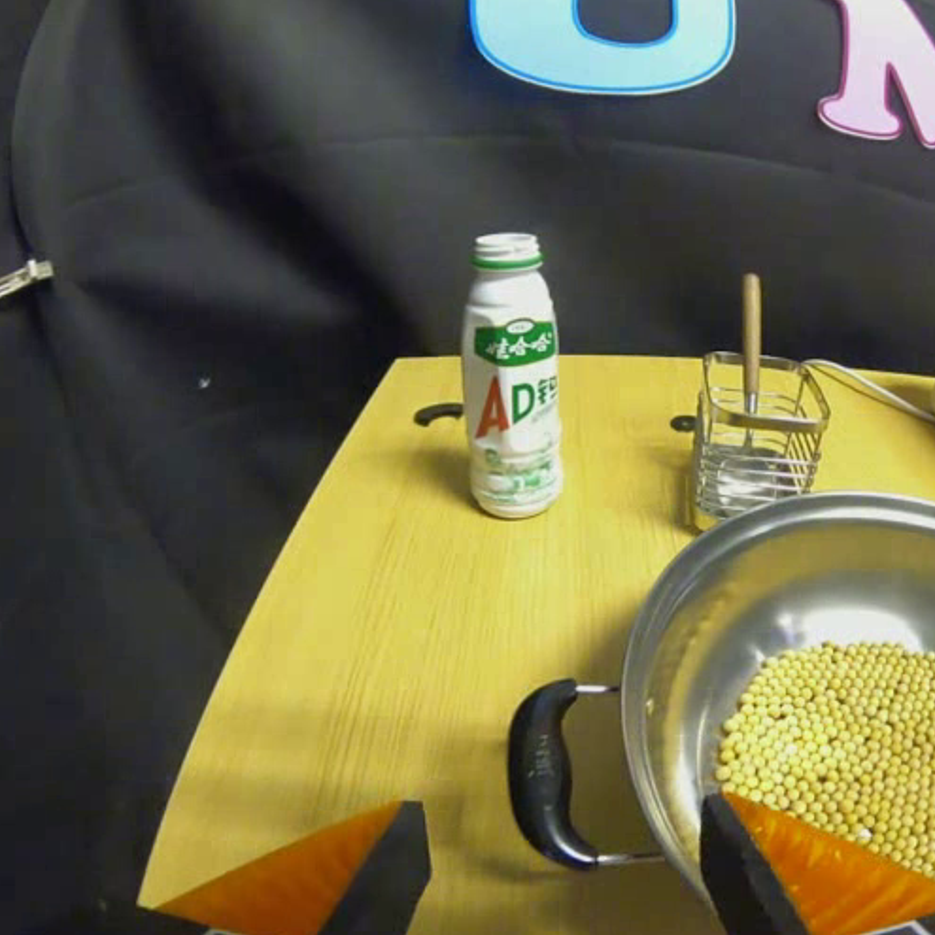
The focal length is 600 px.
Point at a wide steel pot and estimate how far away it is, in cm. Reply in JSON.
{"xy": [832, 567], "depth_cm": 28.8}
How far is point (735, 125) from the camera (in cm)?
48.8
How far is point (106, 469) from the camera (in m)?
0.56
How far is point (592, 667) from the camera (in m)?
0.30
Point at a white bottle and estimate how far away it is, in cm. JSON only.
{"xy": [505, 327], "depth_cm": 31.6}
